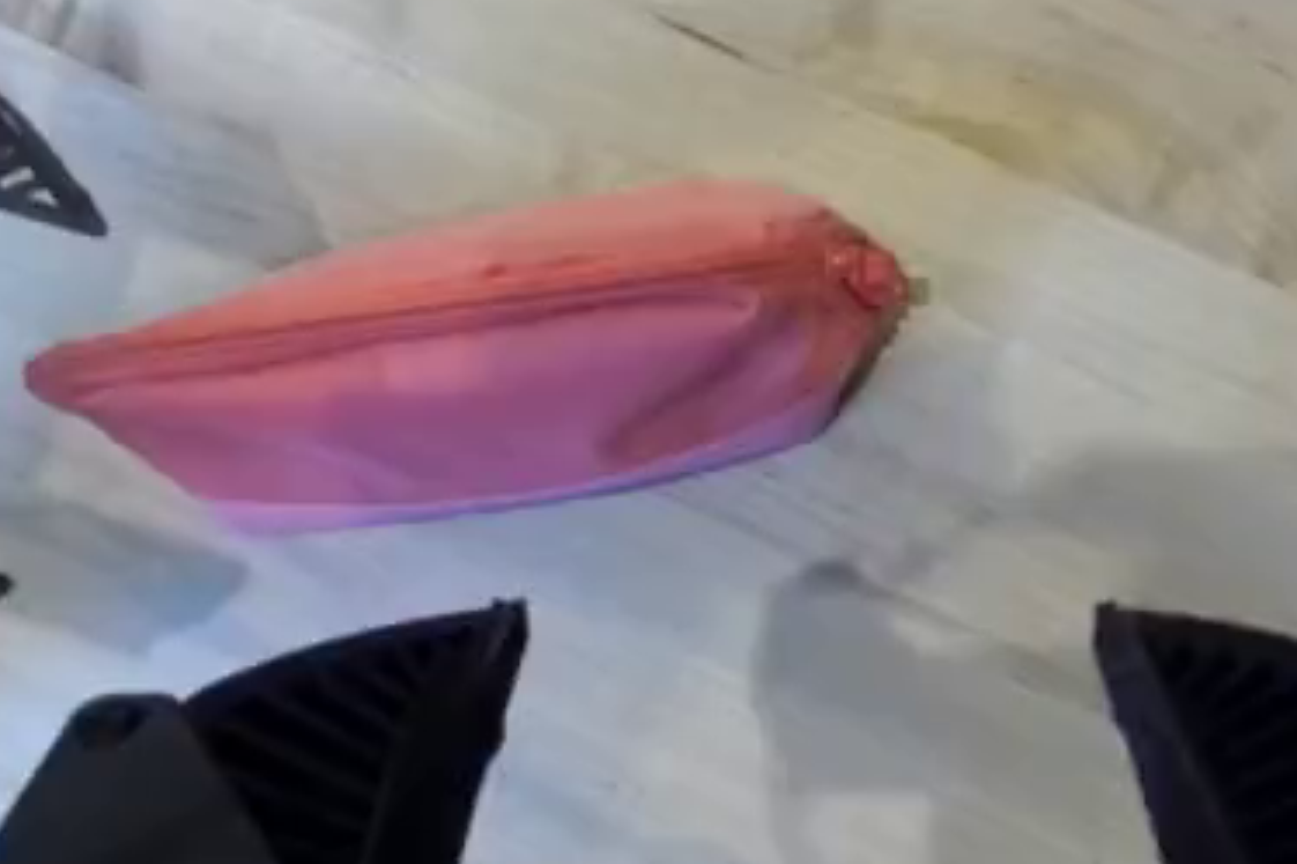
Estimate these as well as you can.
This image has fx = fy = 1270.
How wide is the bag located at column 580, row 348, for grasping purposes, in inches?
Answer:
It measures about 3.1 inches.
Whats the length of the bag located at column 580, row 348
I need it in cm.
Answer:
It comes to about 22.1 centimetres.
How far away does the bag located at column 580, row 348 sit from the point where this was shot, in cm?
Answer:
32.4 centimetres, roughly.
